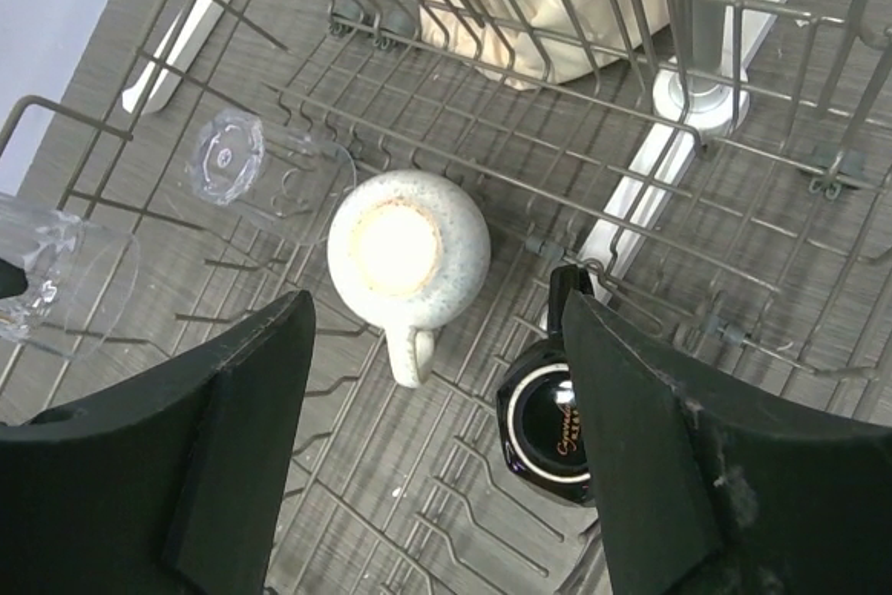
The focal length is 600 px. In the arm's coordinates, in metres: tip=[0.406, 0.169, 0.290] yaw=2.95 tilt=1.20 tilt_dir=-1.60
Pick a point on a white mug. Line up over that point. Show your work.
White mug: pixel (408, 241)
Where the gripper would land: (547, 350)
Gap right in the image ≈ -0.078 m
Gap up in the image ≈ 0.063 m
Image right, in the arm's axes = (cos(yaw), sin(yaw)) = (cos(2.95), sin(2.95)) = (-0.982, 0.190)
Image up, in the arm's axes = (-sin(yaw), cos(yaw)) = (-0.190, -0.982)
Move = gap right · image right + gap up · image up = -0.078 · (-0.982, 0.190) + 0.063 · (-0.190, -0.982) = (0.065, -0.077) m
New position = tip + move = (0.406, 0.169) + (0.065, -0.077) = (0.471, 0.092) m
Length of the move = √(0.065² + (-0.077)²) = 0.101 m
Lined up to begin with (within 0.02 m)? 0.101 ≥ 0.02, so no
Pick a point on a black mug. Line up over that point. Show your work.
Black mug: pixel (540, 430)
Where the gripper would land: (547, 350)
Gap right in the image ≈ -0.004 m
Gap up in the image ≈ -0.032 m
Image right, in the arm's axes = (cos(yaw), sin(yaw)) = (cos(2.95), sin(2.95)) = (-0.982, 0.190)
Image up, in the arm's axes = (-sin(yaw), cos(yaw)) = (-0.190, -0.982)
Move = gap right · image right + gap up · image up = -0.004 · (-0.982, 0.190) + (-0.032) · (-0.190, -0.982) = (0.010, 0.031) m
New position = tip + move = (0.406, 0.169) + (0.010, 0.031) = (0.416, 0.200) m
Length of the move = √(0.010² + 0.031²) = 0.033 m
Lined up to begin with (within 0.02 m)? 0.033 ≥ 0.02, so no
